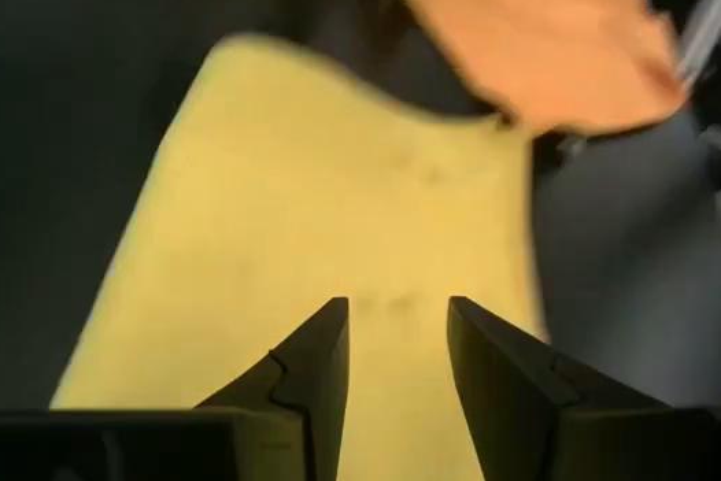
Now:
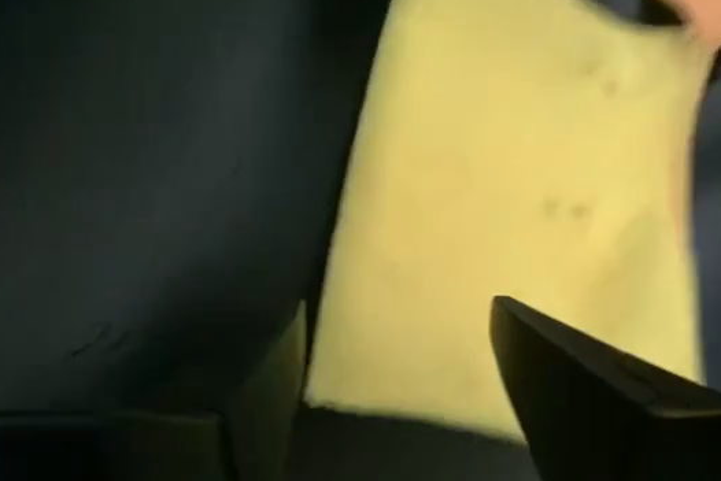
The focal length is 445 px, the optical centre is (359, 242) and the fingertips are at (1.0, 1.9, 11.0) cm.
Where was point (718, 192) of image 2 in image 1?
[565, 272]
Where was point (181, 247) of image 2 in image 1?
out of view
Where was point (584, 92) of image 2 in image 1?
[400, 184]
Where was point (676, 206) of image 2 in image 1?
[518, 290]
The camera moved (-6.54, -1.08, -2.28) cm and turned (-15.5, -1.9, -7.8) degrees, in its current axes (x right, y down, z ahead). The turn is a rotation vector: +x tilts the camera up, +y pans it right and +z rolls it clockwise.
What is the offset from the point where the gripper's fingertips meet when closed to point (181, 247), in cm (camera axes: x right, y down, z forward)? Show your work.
Same point in image 1: out of view, so can't triangulate
Depth ≈ 14.7 cm
Right of the camera = (x − centre x) × depth / focal length = (181 − 359) × 14.7 / 445 = -5.9 cm
Down from the camera = (y − centre y) × depth / focal length = (247 − 242) × 14.7 / 445 = 0.2 cm
From the fingertips = (right, down, depth) − fingertips = (-5.9, 0.2, 14.7) − (1.0, 1.9, 11.0) = (-6.9, -1.7, 3.7) cm
Between the fingers? no
